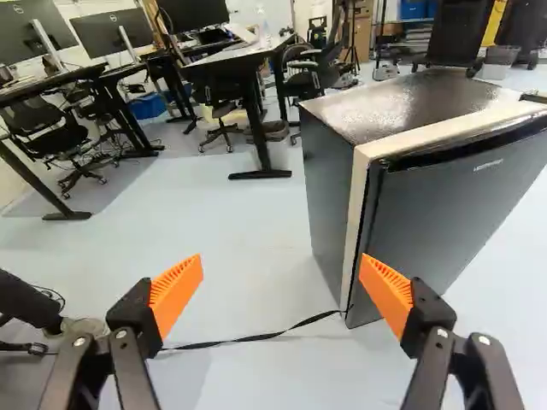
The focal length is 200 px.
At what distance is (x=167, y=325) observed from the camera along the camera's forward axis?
5.04 inches

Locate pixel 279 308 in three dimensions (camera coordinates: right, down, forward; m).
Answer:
(-0.015, 0.448, 0.960)

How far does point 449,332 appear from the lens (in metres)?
0.107

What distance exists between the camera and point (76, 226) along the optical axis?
1.715 m

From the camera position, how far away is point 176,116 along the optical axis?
12.218 ft

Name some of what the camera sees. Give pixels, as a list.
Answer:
- black cord (256,337)

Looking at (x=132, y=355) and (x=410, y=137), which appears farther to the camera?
(x=410, y=137)

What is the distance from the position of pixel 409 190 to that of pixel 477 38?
4.005 meters

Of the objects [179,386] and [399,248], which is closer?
[399,248]

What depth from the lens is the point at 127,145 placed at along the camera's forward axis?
9.822 feet

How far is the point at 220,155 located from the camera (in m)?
2.238

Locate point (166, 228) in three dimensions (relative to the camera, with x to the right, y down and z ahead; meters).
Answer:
(-0.855, 0.109, 1.499)

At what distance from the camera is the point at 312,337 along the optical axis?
2.803 feet

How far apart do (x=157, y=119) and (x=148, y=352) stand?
4798 millimetres

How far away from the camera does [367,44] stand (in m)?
4.016

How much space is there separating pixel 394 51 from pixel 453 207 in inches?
190.35

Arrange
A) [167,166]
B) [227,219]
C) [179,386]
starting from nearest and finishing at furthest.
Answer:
1. [179,386]
2. [227,219]
3. [167,166]

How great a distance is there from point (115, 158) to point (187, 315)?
272.0 centimetres
